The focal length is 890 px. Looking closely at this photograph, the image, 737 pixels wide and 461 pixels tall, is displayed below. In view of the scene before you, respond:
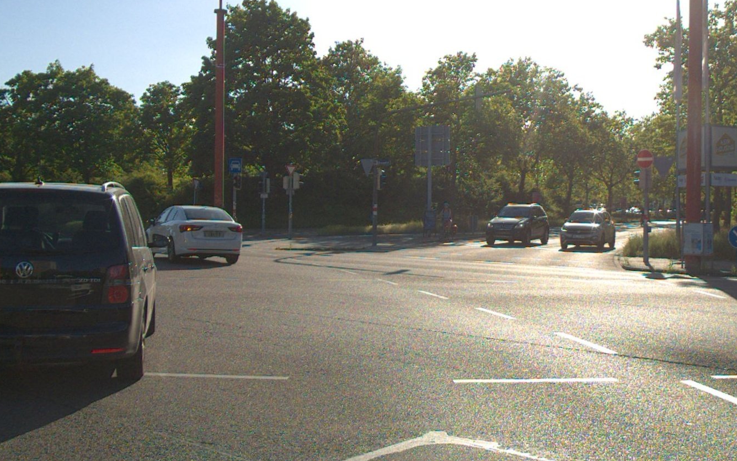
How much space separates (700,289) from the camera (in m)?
16.4

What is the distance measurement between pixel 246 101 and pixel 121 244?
48696mm

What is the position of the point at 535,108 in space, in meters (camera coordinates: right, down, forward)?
(13.19, -9.18, 69.59)

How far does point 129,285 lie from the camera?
22.4ft

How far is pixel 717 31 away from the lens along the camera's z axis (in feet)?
126

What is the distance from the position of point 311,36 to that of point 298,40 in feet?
2.86

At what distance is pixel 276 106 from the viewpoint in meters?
57.2

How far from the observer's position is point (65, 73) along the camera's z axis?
70398mm

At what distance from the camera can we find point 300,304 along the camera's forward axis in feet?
42.3

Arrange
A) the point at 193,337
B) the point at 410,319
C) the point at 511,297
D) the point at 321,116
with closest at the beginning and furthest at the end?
the point at 193,337 < the point at 410,319 < the point at 511,297 < the point at 321,116

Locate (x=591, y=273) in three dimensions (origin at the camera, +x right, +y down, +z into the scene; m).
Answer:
(5.33, 0.97, 21.02)

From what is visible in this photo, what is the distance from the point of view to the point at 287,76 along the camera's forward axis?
5600 centimetres

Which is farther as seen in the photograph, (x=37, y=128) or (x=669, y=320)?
(x=37, y=128)

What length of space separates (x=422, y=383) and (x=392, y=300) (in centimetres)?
619

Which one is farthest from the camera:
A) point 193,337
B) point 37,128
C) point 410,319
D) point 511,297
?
point 37,128

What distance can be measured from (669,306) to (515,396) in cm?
712

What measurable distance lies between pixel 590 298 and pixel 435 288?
9.40 feet

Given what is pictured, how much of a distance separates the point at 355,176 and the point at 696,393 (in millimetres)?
58615

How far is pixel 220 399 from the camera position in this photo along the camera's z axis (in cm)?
679

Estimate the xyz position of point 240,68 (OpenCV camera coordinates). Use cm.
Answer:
(-812, -982, 5725)

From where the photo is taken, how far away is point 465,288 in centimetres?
1591

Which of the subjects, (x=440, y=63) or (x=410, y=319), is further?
(x=440, y=63)
